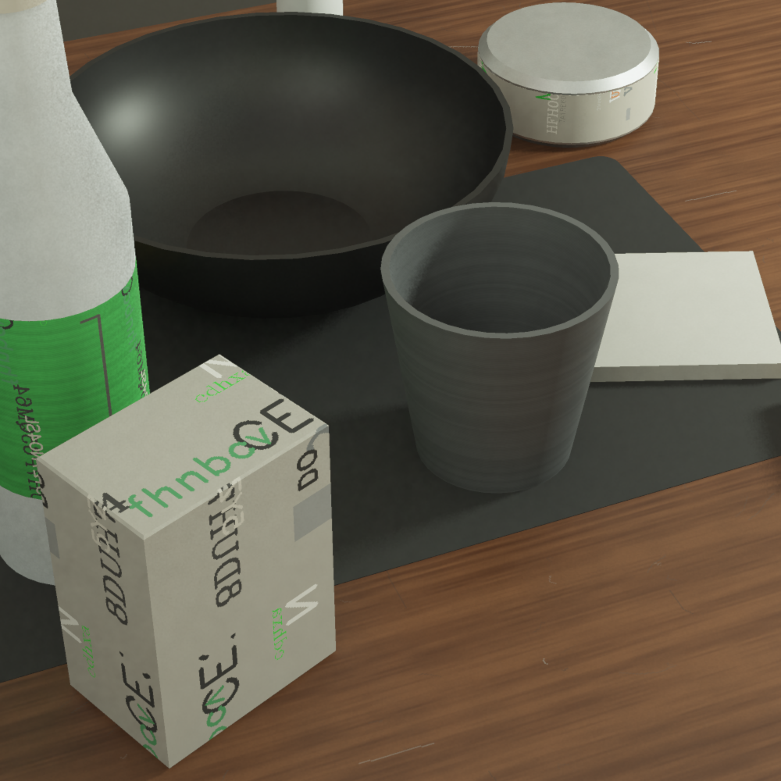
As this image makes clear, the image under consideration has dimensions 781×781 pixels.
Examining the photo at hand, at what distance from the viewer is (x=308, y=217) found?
866 mm

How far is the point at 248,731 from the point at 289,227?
11.27 inches

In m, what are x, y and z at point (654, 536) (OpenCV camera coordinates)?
(0.095, 0.053, 0.710)

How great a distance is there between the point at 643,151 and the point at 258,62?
0.182 metres

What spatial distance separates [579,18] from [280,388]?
0.278 metres

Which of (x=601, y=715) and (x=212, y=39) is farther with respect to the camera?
(x=212, y=39)

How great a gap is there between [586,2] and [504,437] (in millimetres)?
398

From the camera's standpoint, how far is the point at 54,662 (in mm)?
662

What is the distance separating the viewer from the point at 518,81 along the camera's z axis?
2.965ft

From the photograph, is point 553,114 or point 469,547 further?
point 553,114

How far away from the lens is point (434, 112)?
876 millimetres

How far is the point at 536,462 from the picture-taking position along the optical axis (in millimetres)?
721

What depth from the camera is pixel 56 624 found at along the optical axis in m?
0.676

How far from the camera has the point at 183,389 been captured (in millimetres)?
617

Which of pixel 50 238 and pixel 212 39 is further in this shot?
pixel 212 39

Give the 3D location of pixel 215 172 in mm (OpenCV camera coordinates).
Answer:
(-79, -98, 888)

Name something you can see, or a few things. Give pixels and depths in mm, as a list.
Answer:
- bowl (288, 153): 896 mm
- cup (497, 381): 684 mm

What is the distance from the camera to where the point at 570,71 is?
0.905 meters
